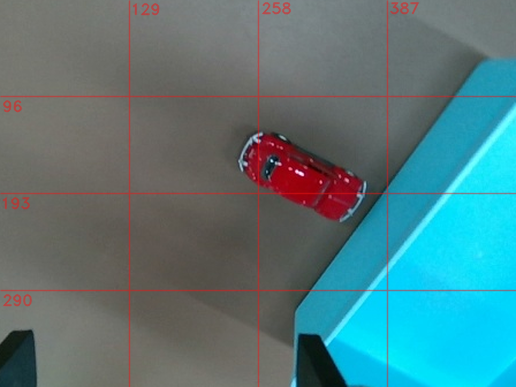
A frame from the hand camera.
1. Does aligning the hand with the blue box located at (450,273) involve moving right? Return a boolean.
True
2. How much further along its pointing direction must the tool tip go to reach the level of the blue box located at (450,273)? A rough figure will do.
10 inches
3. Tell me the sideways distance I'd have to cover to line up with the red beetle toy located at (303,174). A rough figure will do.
4 inches right
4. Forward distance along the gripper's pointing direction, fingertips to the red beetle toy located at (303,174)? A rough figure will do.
9 inches
